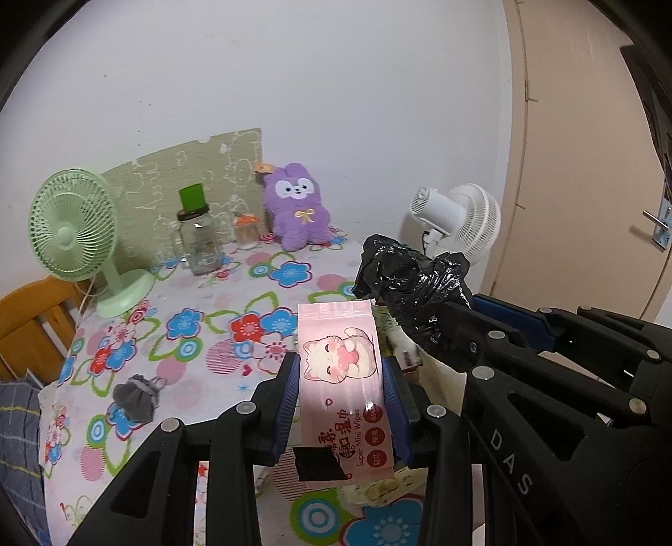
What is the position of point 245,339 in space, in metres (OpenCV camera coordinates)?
(-0.134, 0.066, 0.353)

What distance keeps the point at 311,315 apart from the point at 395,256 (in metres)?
0.06

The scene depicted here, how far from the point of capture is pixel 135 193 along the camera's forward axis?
44.2 cm

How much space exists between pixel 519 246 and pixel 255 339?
3.863 ft

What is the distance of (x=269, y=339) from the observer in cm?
35.2

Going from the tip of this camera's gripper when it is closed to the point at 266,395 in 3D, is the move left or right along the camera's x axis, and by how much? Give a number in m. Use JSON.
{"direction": "left", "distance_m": 0.026}

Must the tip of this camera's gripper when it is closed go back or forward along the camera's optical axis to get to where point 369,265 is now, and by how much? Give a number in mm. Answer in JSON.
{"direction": "forward", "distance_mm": 26}

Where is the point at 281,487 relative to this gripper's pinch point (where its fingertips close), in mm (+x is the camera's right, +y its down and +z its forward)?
(-54, 149, 60)

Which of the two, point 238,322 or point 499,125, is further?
point 499,125

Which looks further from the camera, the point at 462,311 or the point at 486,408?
the point at 462,311

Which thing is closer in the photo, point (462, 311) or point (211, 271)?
point (462, 311)

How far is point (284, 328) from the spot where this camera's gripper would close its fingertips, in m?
0.25

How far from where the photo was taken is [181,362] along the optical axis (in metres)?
0.31

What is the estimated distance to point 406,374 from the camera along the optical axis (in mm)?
215

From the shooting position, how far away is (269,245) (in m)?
0.60

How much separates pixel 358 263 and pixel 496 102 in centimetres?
101.2

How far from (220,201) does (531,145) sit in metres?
1.18

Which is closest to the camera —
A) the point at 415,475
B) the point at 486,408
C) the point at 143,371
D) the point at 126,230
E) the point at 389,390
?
the point at 486,408

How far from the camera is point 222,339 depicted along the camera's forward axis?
352 mm

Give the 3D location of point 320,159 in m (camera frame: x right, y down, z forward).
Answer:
(-0.048, -0.358, 0.623)

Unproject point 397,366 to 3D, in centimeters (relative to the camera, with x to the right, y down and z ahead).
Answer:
(2.6, 3.2, 10.9)

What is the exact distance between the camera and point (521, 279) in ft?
3.32

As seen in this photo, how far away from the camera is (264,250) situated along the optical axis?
1.892ft

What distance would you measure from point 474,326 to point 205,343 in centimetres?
36.0

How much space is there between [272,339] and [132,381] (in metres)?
0.21

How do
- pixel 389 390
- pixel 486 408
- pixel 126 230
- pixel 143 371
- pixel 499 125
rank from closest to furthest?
pixel 486 408 → pixel 389 390 → pixel 143 371 → pixel 126 230 → pixel 499 125

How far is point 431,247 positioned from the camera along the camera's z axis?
0.76 metres
